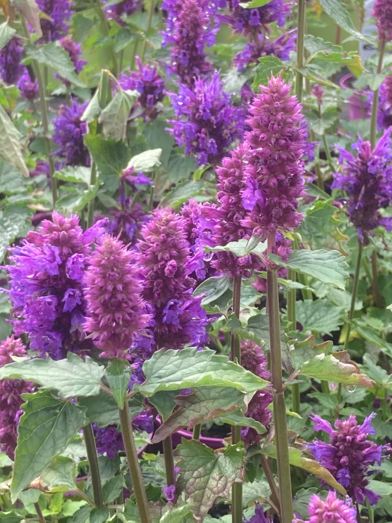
Can you tell if the upright flowering stalk at (169, 284) is more than 90 cm away from the camera? (Y/N)
Answer: N
Can you tell if the point at (190, 327) is more than 30 cm away from the camera? (Y/N)
Answer: Y
Can you tell if the point at (159, 304) is more than 70 cm away from the camera? (Y/N)
Answer: N
Can you tell if the green leaf at (195, 372) is more than 20 cm away from the camera? (Y/N)
Answer: Y
Can you tell if the point at (126, 323) is more than 30 cm away from the camera? (Y/N)
Answer: Y
